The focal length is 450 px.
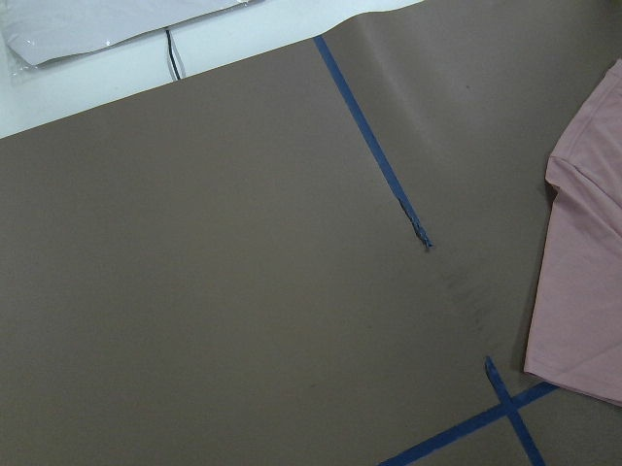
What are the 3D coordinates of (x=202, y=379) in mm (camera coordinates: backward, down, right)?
(-372, 118, -89)

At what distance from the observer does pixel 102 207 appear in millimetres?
412

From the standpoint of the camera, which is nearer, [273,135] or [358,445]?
[358,445]

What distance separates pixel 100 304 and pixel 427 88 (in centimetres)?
37.4

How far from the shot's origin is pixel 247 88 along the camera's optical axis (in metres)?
0.457

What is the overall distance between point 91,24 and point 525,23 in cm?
53.4

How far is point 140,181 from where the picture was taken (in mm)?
422

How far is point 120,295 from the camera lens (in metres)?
0.389

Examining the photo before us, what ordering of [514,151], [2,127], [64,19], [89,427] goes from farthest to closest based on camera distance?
[64,19] → [2,127] → [514,151] → [89,427]

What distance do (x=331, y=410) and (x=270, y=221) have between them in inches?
6.73

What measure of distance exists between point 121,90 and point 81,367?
351 millimetres

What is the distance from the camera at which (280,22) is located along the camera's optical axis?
0.608 meters

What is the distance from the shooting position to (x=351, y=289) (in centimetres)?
39.9

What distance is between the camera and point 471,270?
0.409 metres

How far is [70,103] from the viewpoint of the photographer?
0.556 meters

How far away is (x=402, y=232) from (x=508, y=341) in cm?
13.1

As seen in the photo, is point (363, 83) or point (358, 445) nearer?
point (358, 445)

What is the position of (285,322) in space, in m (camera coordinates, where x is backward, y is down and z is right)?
(-0.388, 0.075, -0.022)

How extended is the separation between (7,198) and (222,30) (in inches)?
13.53

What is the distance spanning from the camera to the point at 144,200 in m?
0.416

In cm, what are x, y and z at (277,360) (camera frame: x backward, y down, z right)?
(-37.8, 10.5, -2.8)

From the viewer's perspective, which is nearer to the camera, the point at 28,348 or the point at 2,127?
the point at 28,348

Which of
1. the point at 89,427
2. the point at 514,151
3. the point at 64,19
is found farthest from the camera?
the point at 64,19
